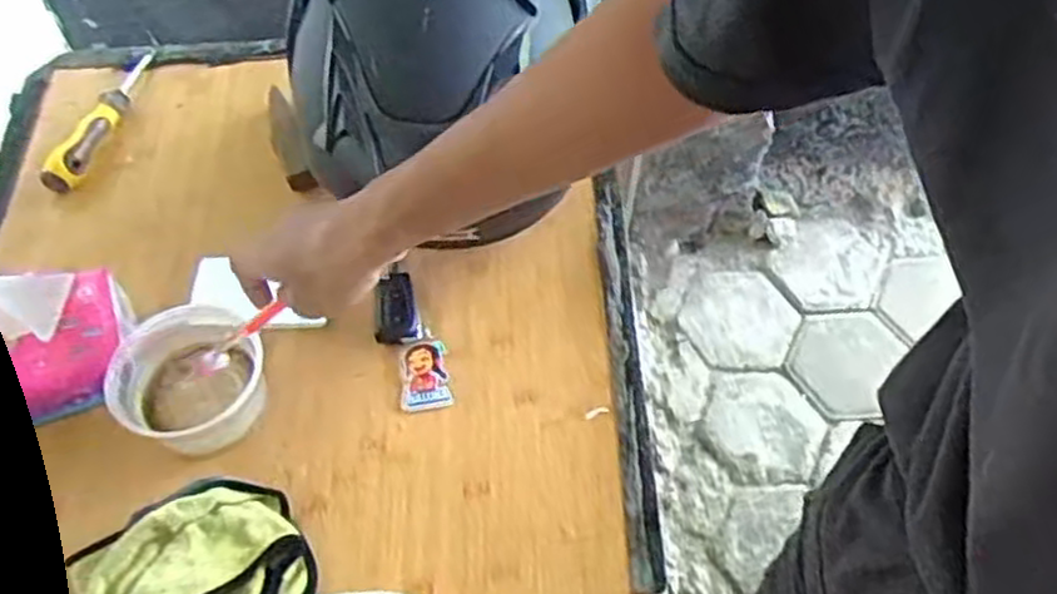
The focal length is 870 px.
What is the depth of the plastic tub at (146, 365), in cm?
68.4
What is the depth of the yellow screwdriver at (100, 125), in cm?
85.9
